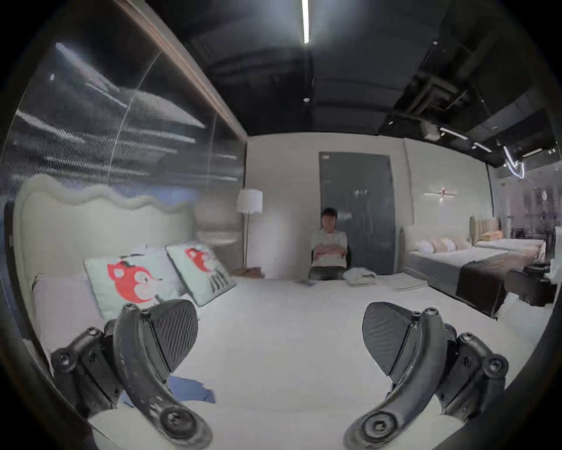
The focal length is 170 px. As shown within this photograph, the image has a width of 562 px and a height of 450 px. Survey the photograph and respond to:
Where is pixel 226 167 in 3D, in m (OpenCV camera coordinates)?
(-0.816, -0.846, 2.285)

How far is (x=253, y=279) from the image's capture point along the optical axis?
1292 mm

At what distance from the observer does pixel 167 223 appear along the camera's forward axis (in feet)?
3.637

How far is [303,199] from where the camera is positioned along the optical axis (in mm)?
2827

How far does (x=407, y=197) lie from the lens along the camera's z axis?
256.3 centimetres

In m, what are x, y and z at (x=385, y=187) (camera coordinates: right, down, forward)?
(1.916, -0.688, 2.645)

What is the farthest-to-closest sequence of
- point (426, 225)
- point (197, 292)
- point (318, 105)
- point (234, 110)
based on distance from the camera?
point (234, 110) > point (426, 225) > point (318, 105) > point (197, 292)

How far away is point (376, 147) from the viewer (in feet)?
8.757

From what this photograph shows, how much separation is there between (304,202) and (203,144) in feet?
6.017

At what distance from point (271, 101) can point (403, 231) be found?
368.5cm

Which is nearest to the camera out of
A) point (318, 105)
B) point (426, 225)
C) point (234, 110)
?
point (318, 105)

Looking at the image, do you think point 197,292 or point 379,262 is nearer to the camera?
point 197,292

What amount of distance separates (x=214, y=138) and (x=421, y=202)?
374.5 cm

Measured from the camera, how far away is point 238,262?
260.2 cm

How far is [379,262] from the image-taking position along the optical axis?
2.642m

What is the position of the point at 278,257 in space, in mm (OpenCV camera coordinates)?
(-48, 558, 2821)

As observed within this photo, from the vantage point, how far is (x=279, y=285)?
116.0 cm

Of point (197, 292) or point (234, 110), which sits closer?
point (197, 292)

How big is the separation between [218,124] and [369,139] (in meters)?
2.717

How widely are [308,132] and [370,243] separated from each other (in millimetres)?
2352

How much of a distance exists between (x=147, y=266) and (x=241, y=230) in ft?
7.359

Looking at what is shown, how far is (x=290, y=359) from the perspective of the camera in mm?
422

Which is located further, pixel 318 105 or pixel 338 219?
pixel 338 219
